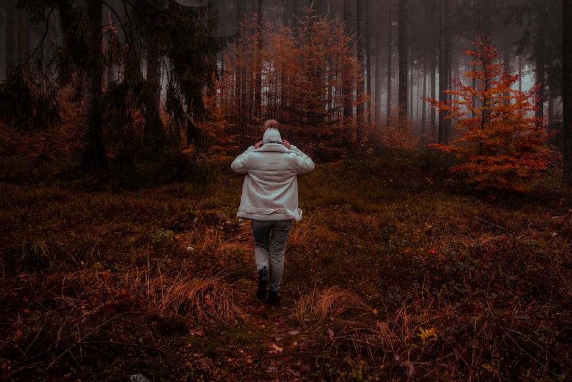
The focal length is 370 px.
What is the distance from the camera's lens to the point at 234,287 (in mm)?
4897

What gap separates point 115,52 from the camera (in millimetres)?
7745

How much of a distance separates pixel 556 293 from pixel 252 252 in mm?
4016

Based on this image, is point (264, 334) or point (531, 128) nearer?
point (264, 334)

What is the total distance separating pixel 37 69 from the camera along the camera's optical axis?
26.5 ft

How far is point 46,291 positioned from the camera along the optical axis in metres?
3.71

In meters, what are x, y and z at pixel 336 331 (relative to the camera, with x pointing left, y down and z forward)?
(-0.51, 1.38, 3.72)

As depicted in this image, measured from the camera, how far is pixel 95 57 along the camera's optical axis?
26.7 feet

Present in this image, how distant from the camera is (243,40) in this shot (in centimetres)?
1486

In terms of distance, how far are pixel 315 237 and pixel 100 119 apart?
19.8ft

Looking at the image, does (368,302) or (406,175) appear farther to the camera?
(406,175)

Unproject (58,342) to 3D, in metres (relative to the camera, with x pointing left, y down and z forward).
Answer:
(1.65, 1.10, 2.87)

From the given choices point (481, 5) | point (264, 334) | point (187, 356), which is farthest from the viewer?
point (481, 5)

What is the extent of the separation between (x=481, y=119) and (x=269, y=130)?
292 inches

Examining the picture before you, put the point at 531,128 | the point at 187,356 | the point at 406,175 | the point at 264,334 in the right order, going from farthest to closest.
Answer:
the point at 406,175 > the point at 531,128 > the point at 264,334 > the point at 187,356

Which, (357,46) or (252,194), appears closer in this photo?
(252,194)

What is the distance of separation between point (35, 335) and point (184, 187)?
5898 millimetres

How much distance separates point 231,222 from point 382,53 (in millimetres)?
35265

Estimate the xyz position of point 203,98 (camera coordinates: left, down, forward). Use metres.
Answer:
(2.79, -3.19, 12.93)

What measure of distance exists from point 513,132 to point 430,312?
705cm

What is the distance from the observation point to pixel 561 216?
7697mm

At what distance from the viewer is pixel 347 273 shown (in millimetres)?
5175

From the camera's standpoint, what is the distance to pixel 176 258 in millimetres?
5301
